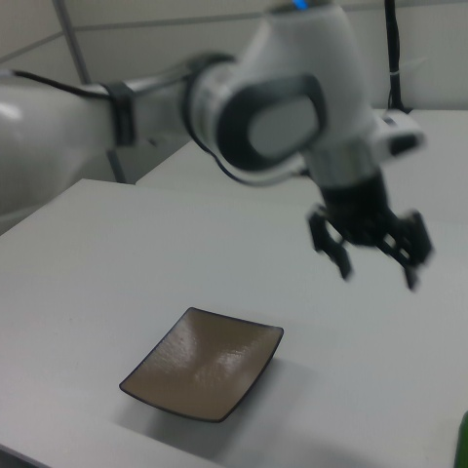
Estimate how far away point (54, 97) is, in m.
0.518
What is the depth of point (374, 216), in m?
0.669
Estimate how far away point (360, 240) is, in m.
0.706
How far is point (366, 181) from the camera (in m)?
0.637
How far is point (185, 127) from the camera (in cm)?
62.4
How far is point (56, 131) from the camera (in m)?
0.487
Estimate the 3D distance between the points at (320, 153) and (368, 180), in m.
0.066
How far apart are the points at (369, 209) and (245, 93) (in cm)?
20.1
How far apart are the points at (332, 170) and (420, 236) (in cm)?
13.4
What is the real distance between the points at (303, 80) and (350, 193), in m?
0.144
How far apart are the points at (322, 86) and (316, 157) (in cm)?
8.0
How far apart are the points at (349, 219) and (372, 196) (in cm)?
3.7
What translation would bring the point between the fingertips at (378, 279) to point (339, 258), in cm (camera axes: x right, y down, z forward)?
-4.9, -2.6, 0.3
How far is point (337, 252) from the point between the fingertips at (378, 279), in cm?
6.4
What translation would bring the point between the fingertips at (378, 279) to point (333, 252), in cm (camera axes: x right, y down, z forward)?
-5.7, -3.5, -0.6
